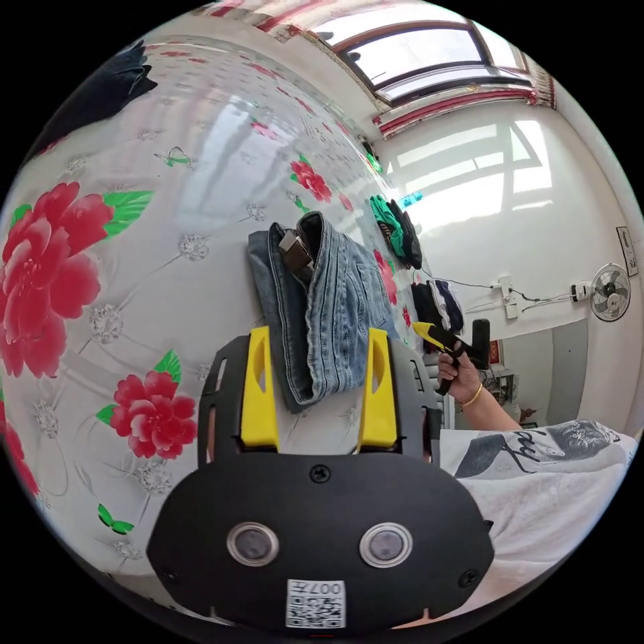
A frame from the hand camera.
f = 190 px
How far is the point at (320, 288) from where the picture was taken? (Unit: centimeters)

23.3cm.

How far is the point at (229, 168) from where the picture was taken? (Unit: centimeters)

23.8cm.

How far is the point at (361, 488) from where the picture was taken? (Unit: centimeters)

4.2cm.

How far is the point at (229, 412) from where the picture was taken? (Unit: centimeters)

6.7cm.

